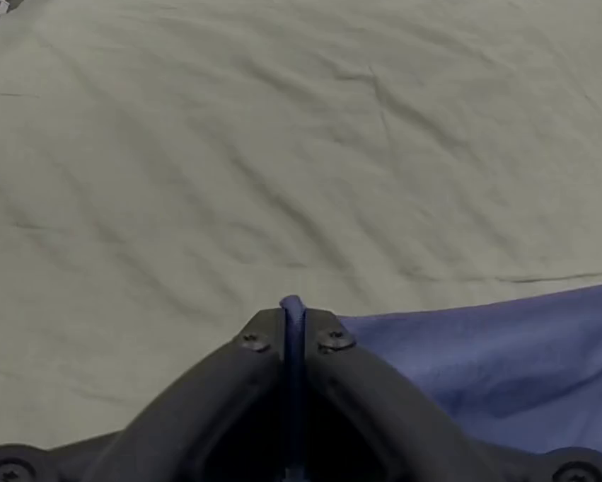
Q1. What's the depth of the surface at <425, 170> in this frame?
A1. ~242 millimetres

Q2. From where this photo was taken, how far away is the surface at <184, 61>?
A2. ~292 millimetres

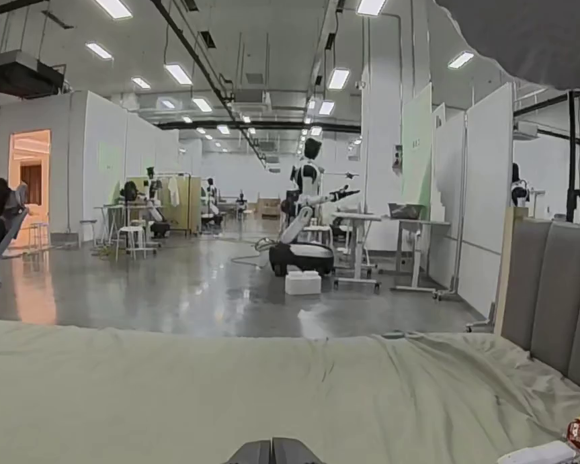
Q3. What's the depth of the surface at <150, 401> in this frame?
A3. ~618 millimetres

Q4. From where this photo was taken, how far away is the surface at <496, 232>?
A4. ~2520 millimetres

